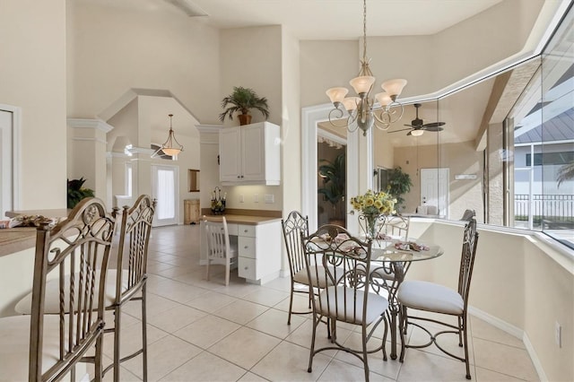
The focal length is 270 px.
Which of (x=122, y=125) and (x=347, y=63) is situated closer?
(x=347, y=63)

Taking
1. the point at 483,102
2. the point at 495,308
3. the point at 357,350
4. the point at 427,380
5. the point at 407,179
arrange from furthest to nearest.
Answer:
the point at 407,179 > the point at 483,102 > the point at 495,308 > the point at 357,350 > the point at 427,380

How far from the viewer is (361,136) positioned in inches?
161

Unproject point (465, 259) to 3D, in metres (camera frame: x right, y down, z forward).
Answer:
(1.43, 0.55, 2.18)

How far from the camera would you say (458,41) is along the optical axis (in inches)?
129

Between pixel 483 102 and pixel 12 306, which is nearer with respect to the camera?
pixel 12 306

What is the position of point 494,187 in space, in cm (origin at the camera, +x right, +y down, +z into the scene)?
(233, -4, 305)

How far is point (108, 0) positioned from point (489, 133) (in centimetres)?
552

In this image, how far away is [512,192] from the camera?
9.14 feet

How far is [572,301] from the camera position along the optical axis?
4.98ft

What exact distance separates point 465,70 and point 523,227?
1843mm

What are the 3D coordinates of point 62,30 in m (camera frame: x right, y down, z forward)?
(-2.51, -1.79, 3.04)

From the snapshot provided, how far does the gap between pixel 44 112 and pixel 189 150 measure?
26.2 ft

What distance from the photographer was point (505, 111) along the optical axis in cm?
293

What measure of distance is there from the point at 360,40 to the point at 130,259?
405 cm

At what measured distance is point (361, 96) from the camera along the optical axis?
2418mm

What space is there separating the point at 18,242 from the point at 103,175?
4.35 metres

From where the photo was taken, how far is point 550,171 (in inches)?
84.2

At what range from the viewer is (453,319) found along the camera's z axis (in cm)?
274

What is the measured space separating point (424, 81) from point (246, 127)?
8.30 feet

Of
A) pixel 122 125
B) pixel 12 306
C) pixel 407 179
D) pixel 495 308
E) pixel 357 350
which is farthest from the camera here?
pixel 122 125

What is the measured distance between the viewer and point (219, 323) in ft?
8.84

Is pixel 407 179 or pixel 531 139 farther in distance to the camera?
pixel 407 179
